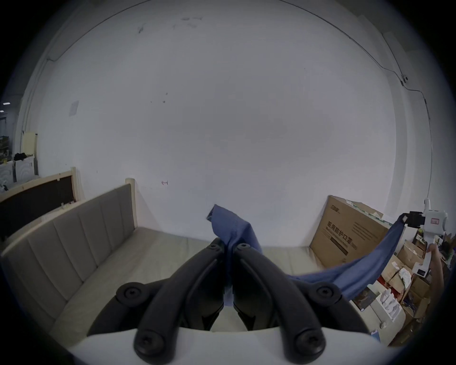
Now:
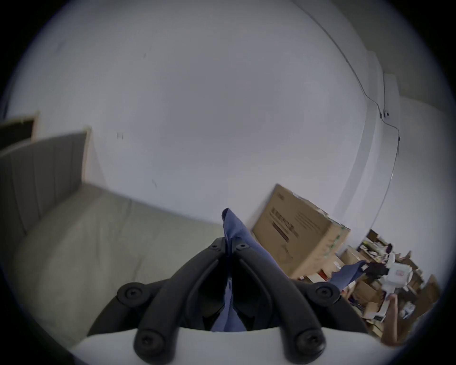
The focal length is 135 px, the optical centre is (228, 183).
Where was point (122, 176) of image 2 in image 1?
[174, 218]
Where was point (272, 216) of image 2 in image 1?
[329, 230]
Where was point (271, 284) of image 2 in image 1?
on the gripper
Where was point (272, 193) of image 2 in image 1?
[325, 206]
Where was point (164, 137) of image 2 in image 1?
[208, 176]
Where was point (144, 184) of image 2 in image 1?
[198, 222]
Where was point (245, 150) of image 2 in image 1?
[291, 169]
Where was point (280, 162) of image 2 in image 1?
[328, 172]
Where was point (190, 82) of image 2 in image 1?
[218, 114]
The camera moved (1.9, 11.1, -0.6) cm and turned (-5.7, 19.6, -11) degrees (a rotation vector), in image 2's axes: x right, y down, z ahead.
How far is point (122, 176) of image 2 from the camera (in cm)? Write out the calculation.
Match in image 1: (174, 218)
Lens distortion: too large to triangulate
Depth ≈ 75.7 cm
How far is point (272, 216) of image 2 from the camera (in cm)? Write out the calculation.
Match in image 1: (329, 230)
Lens distortion: too large to triangulate
Depth ≈ 107.8 cm
